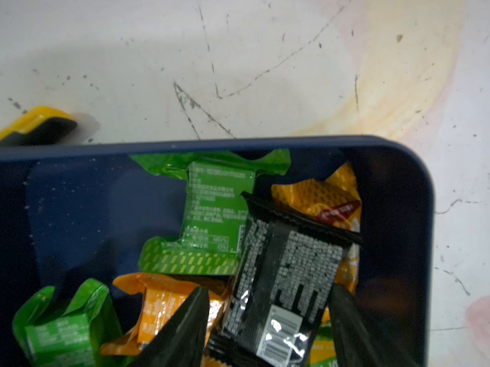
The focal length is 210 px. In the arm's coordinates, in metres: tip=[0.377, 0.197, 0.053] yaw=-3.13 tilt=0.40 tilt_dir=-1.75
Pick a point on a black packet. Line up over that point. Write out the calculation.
Black packet: pixel (289, 269)
Where the gripper would land: (268, 297)
Error right in the picture ≈ 0.008 m
Error up in the picture ≈ 0.014 m
Picture right, in the arm's axes = (cos(yaw), sin(yaw)) = (cos(-3.13), sin(-3.13)) = (-1.000, -0.012)
Picture up, in the arm's axes = (-sin(yaw), cos(yaw)) = (0.012, -1.000)
Move = error right × picture right + error up × picture up = 0.008 × (-1.000, -0.012) + 0.014 × (0.012, -1.000) = (-0.008, -0.014) m
New position = tip + move = (0.377, 0.197) + (-0.008, -0.014) = (0.369, 0.183) m
Distance to move = √((-0.008)² + (-0.014)²) = 0.016 m
Lined up before moving (within 0.02 m)? 0.016 < 0.02, so yes
